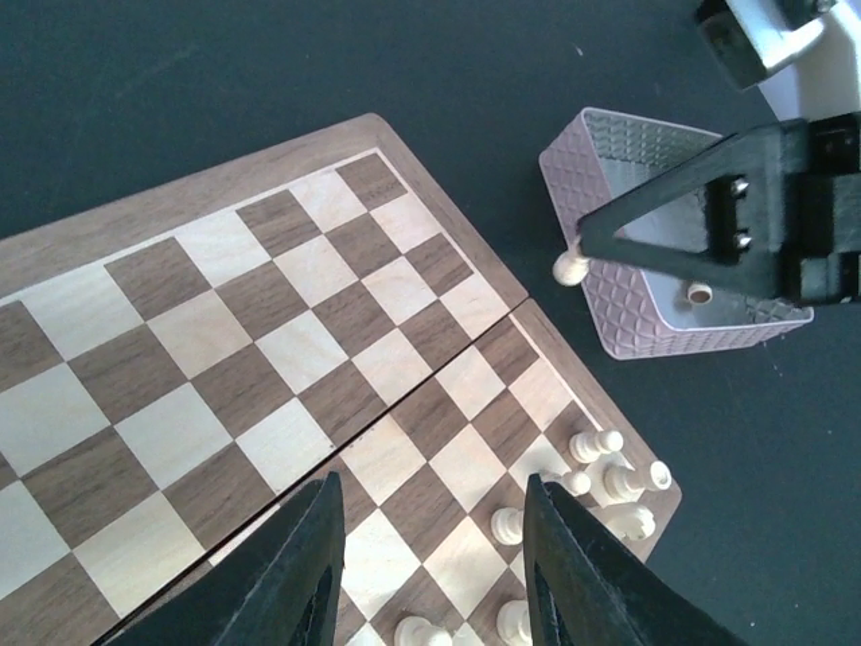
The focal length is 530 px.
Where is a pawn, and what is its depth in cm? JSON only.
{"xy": [587, 444], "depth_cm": 26.6}
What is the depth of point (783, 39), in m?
0.193
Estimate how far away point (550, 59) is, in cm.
46.6
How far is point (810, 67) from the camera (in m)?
0.205
